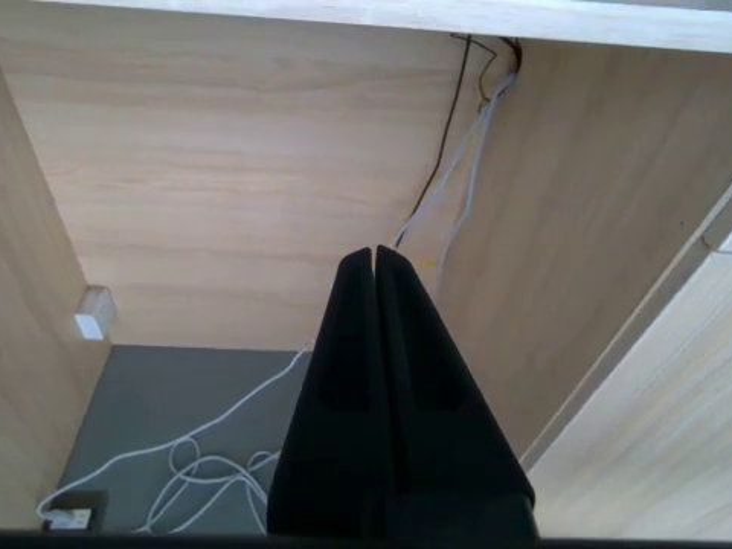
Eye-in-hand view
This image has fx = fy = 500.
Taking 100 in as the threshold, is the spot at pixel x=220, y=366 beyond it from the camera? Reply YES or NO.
NO
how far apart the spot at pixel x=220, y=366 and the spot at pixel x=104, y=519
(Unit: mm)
It comes to 363 mm.
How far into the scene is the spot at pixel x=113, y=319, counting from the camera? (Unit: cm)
Close to 107.6 cm.
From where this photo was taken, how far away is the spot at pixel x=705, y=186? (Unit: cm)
37.5 cm.
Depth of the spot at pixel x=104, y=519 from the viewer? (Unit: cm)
Estimated at 91.4 cm.
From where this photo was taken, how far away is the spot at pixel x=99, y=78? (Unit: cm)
72.2 cm or so.
